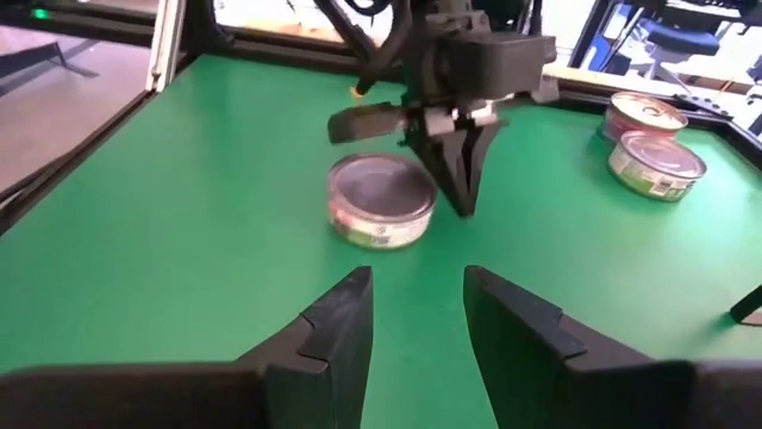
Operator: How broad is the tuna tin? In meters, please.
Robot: 0.081 metres
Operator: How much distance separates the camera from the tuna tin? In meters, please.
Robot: 0.288 metres
